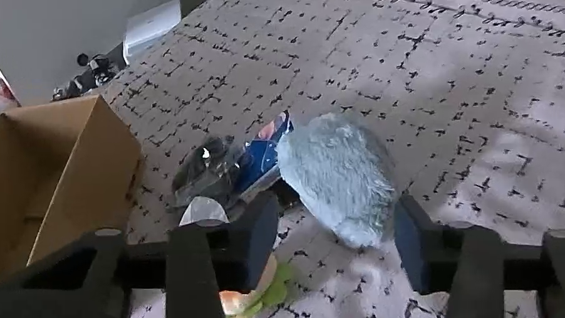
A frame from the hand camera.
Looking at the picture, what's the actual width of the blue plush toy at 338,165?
About 8.9cm

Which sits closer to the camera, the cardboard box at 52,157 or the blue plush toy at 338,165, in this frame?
The blue plush toy

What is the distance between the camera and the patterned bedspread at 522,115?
About 37.1cm

